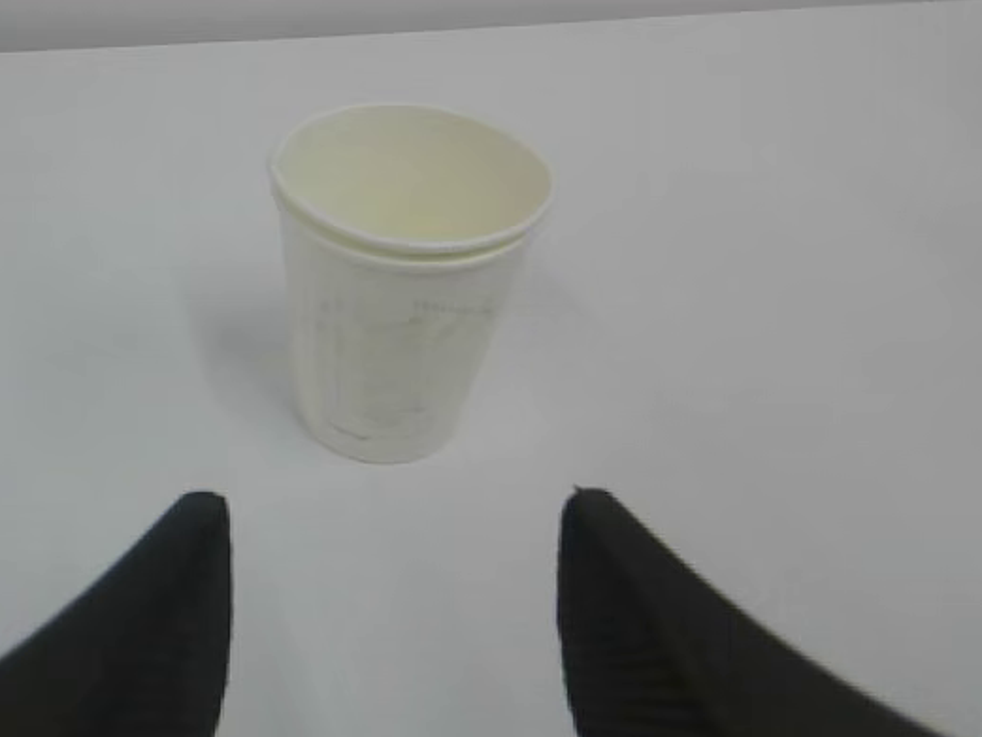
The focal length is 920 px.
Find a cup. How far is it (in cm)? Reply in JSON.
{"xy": [409, 204], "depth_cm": 26.9}
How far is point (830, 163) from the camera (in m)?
0.45
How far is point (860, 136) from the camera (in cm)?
47.6
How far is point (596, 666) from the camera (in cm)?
10.1
